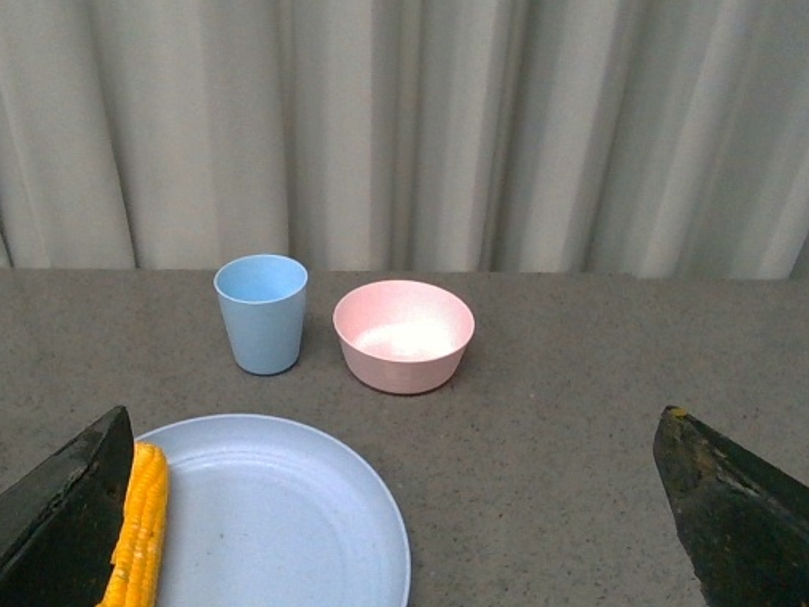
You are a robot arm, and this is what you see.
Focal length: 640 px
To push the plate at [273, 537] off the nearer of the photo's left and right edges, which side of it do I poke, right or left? right
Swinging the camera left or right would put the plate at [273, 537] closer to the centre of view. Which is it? left
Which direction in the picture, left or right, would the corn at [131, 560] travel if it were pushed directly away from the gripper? left
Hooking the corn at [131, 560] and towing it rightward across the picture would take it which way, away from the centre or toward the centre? toward the centre
